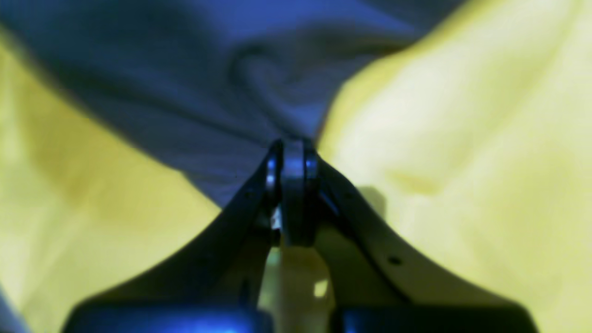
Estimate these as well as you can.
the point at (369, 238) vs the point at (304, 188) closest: point at (369, 238)
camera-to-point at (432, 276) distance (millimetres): 54
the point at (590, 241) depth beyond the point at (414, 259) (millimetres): 45
